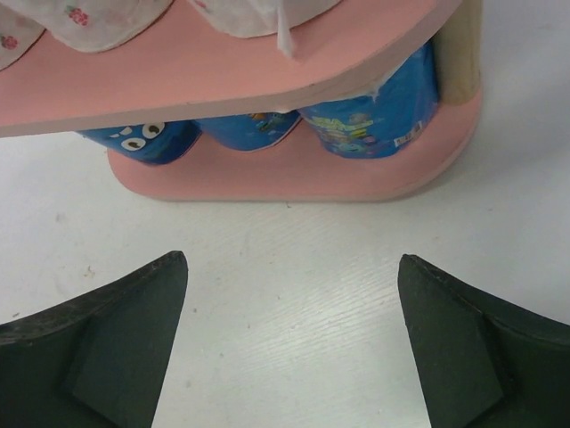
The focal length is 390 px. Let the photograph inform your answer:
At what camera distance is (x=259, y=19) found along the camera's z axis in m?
0.163

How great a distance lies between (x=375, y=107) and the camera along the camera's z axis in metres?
0.238

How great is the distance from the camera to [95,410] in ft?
0.276

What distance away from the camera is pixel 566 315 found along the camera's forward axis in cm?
25.8

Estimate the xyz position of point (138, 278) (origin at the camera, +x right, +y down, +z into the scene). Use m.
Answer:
(-0.042, 0.019, 0.113)

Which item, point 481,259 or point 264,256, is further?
point 264,256

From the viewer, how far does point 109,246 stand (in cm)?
45.0

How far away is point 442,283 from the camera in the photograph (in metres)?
0.106

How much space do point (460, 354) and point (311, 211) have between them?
0.269 meters

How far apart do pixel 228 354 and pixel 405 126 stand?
0.250 meters

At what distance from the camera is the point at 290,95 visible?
0.167m

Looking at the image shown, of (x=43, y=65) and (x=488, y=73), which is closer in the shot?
(x=43, y=65)

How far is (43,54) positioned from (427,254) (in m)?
0.304

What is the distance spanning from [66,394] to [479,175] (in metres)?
0.312

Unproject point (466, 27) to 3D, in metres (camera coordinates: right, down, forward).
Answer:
(0.106, -0.109, 0.220)

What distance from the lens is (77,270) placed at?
0.462m

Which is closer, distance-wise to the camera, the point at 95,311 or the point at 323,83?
the point at 95,311

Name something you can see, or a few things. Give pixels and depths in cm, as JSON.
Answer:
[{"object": "bottom board", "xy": [298, 181], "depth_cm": 34.1}, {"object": "light wooden post", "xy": [459, 45], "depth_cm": 23.4}, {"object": "blue rolls", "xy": [370, 116], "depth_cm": 24.7}]
